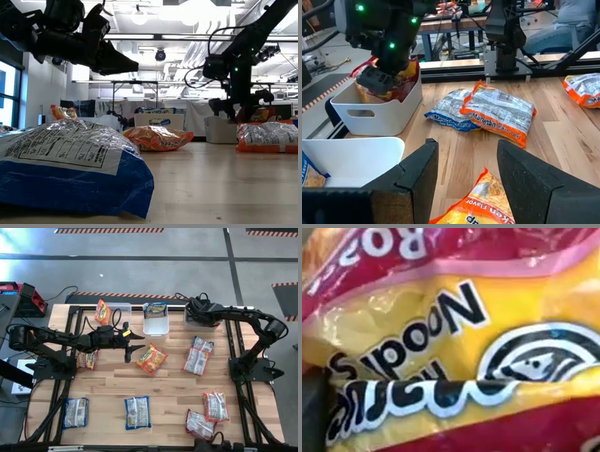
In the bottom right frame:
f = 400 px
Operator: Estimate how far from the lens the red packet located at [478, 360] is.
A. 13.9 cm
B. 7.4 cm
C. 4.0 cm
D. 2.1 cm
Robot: B
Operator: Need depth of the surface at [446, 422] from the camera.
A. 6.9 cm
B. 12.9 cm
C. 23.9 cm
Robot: A
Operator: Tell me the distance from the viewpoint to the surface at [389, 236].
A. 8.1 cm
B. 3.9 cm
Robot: A
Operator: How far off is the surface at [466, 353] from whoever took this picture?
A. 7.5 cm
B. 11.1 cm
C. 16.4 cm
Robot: A
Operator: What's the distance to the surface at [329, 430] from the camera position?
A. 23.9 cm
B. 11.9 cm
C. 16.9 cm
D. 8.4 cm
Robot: D
